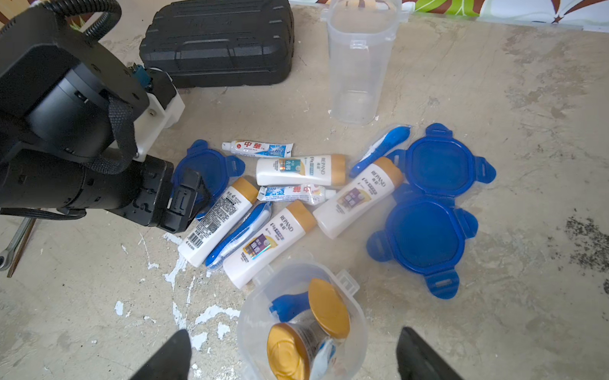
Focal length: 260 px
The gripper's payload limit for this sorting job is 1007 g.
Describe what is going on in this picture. A black robot arm reaches over a worn surface scattered with small toiletries, blue lids and clear plastic containers.
For this image, determine the depth of the point at pixel <11, 245>. Answer in centimetres. Just the number. 35
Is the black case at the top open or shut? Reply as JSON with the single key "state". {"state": "shut"}
what is distance of the black hard case at pixel <219, 39> to the camera
Answer in centimetres. Just the number. 40
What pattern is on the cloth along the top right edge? colourful leaf-like shapes
Work out which of the spot at <323, 74> and the empty tumbler at pixel <361, 57> is closer to the camera. empty tumbler at pixel <361, 57>
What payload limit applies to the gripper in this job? 1007 g
